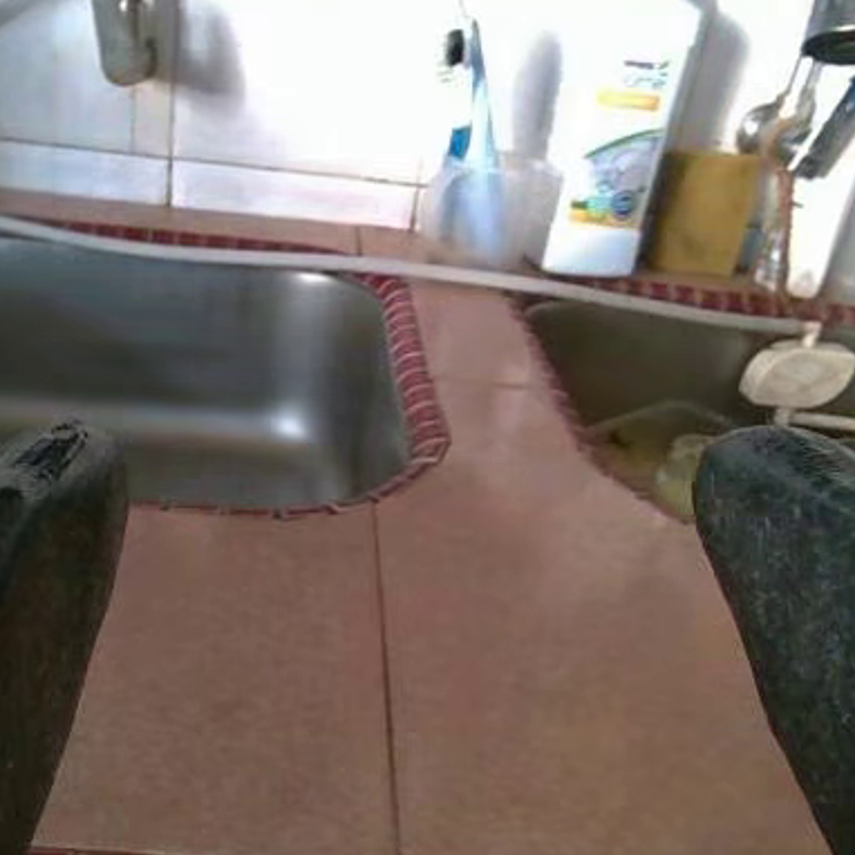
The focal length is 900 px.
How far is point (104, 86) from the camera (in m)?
0.659
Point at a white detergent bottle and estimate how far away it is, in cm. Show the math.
Position in the image: (623, 74)
Edges: (562, 88), (672, 120)
Span in pixels = sqrt((672 - 562)**2 + (120 - 88)**2) = 115 px
Actual span ~ 7.7 cm
Depth = focal length * actual span / span in pixels = 900 * 7.7 / 115 = 60.3 cm
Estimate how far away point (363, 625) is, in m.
0.293
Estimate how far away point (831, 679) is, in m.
0.077
